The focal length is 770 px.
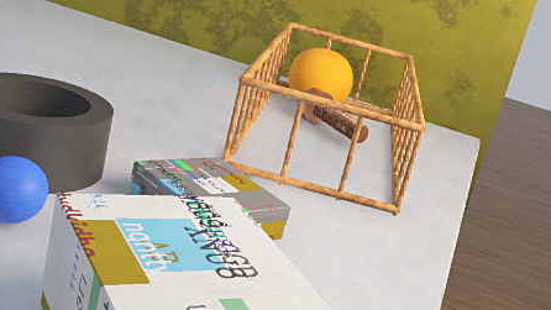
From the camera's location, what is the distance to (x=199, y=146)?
68.4 centimetres

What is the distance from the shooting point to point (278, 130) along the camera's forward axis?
2.570 ft

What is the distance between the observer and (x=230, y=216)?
40.8cm

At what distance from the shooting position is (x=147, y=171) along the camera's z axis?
21.15 inches

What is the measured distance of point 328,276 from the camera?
0.506m

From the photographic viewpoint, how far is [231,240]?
382 mm

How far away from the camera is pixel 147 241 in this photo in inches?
14.24

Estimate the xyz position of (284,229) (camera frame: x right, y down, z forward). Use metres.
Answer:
(0.007, 0.052, 0.540)

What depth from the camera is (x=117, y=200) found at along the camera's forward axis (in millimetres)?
396

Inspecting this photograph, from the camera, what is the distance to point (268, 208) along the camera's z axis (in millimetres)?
523
